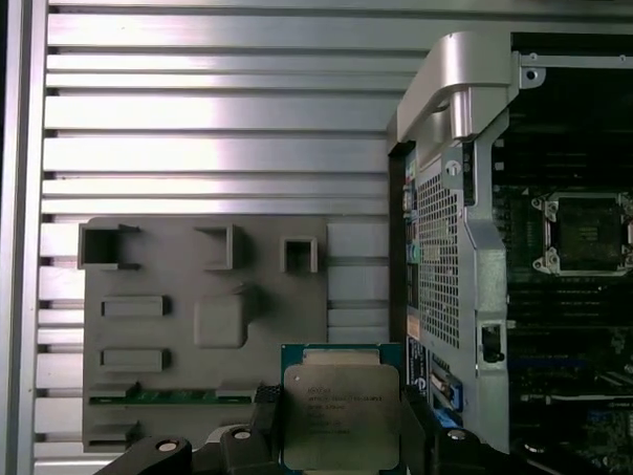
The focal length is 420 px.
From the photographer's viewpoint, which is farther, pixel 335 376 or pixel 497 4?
pixel 497 4

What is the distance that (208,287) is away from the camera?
0.376 meters

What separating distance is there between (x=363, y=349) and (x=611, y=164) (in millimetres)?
347

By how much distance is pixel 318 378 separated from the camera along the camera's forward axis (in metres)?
0.150

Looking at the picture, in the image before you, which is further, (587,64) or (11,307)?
(11,307)

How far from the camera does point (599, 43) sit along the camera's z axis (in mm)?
225

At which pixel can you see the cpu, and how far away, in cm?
(341, 416), 15.0 cm

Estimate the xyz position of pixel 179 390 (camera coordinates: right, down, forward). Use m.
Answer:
(-0.122, 0.137, 0.370)

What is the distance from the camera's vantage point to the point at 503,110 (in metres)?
0.238

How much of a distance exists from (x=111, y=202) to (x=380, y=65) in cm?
28.5

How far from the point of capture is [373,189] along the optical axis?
1.285ft

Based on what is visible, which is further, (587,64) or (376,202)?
(376,202)

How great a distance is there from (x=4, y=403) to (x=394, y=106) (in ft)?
1.478

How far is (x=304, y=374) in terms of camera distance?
15.0cm

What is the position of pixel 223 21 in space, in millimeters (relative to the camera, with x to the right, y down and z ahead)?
(-89, -207, 396)

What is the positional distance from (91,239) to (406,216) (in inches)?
10.54

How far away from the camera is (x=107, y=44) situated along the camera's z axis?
15.44 inches

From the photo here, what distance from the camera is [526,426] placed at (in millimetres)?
363

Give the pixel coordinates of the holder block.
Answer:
(192,329)
